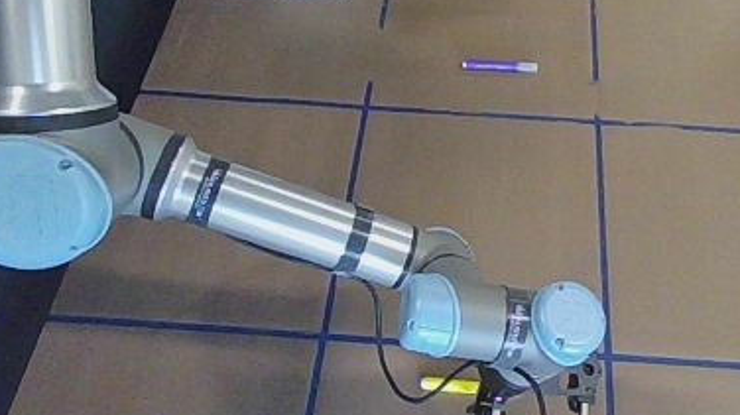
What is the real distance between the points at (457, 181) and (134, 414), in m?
0.56
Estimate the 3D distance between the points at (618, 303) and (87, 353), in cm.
75.1
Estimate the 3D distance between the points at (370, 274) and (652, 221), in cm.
51.4
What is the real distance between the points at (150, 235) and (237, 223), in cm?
43.2
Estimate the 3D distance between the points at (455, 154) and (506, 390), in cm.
46.1
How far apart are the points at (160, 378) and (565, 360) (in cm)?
59.9
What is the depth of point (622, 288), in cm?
106.3
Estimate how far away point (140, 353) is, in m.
1.01
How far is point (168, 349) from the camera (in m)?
1.01
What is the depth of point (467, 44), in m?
1.35
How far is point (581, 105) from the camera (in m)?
1.26
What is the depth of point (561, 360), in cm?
70.1
